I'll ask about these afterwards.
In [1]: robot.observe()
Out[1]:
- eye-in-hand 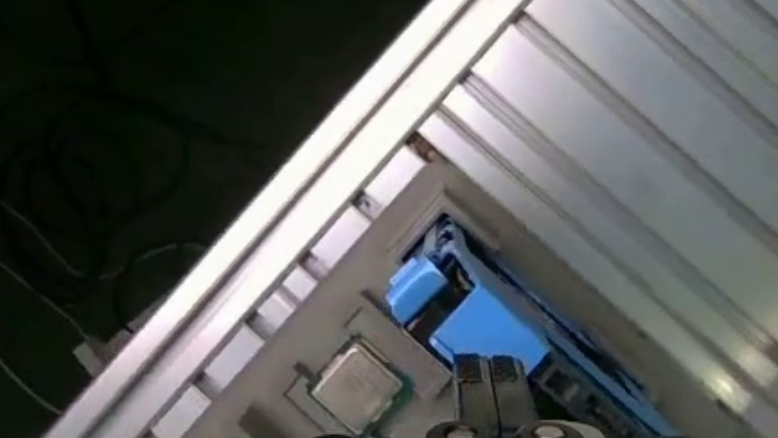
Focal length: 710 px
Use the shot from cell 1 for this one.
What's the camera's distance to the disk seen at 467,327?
7.6 in
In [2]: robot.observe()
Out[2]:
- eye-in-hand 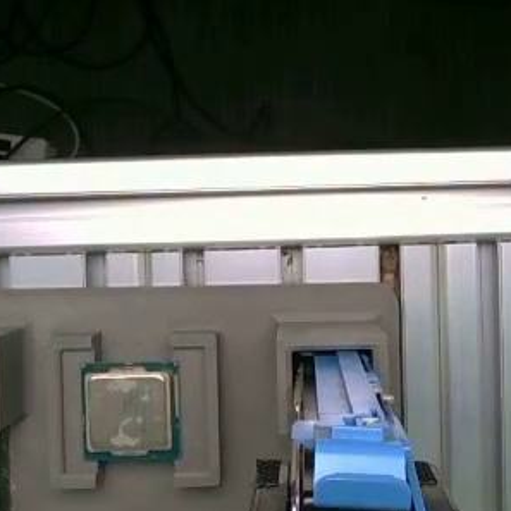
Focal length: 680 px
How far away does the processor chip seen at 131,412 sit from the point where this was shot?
10.1 in
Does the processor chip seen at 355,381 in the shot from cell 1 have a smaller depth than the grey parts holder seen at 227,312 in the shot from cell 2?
No
